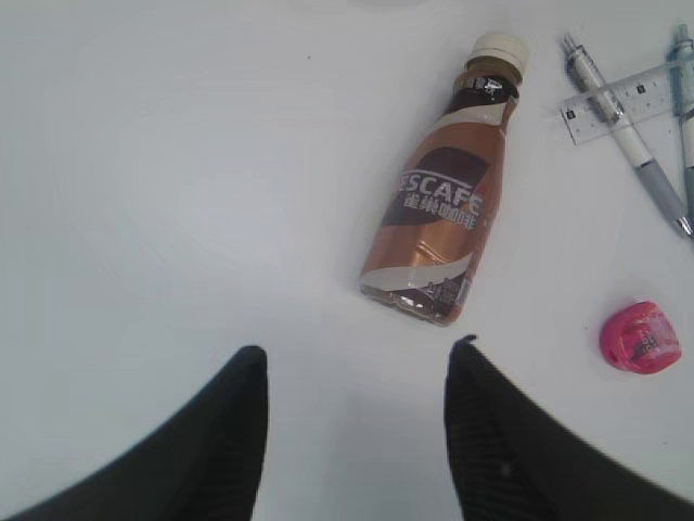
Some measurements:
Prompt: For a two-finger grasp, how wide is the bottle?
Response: 5.3 centimetres.

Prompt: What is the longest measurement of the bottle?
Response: 16.5 centimetres.

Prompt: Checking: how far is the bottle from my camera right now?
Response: 26.8 centimetres.

